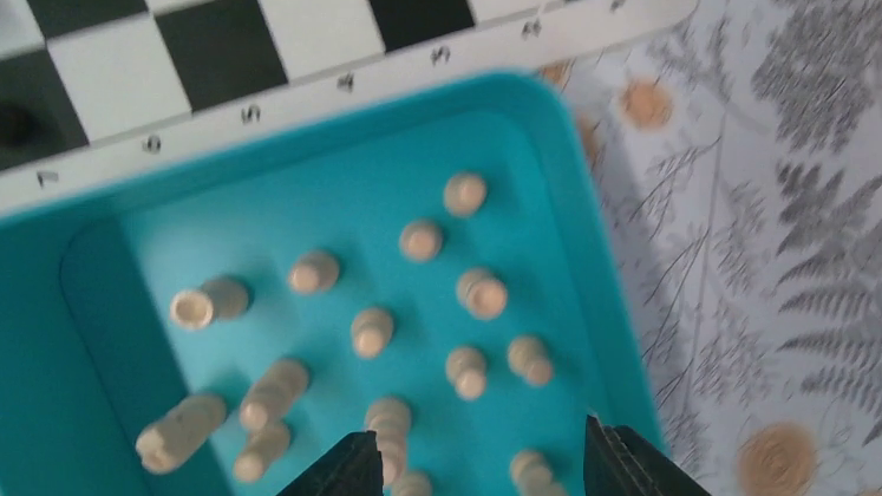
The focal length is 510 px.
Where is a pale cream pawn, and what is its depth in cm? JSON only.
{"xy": [174, 437], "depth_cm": 16.2}
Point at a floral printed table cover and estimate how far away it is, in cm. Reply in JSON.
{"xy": [771, 124], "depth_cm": 21.5}
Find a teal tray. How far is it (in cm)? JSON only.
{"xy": [90, 361], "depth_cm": 18.6}
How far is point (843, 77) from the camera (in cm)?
21.8
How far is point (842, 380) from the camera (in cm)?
23.2
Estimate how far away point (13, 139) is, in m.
0.176
